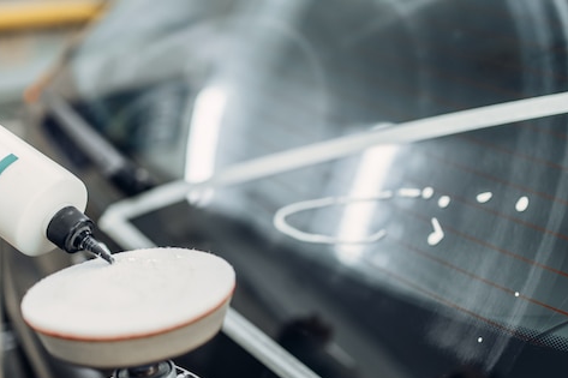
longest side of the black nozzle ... 53 millimeters
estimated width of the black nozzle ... 29 millimeters
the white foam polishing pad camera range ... 707 millimeters
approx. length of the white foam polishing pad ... 137 millimeters
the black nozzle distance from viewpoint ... 790 millimeters
